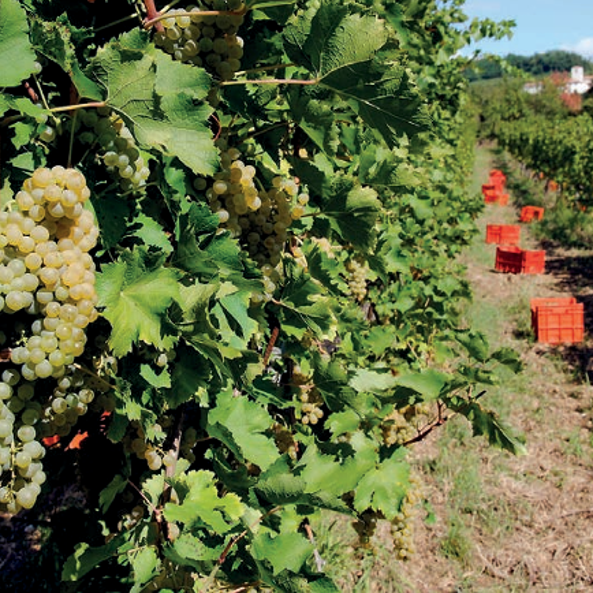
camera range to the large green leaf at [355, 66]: 64.9 cm
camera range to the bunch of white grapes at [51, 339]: 58.1 cm
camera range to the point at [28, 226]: 57.5 cm
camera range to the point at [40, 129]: 63.6 cm
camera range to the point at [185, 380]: 70.9 cm
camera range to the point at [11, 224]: 57.3 cm
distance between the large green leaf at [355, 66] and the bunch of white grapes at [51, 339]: 30.7 cm
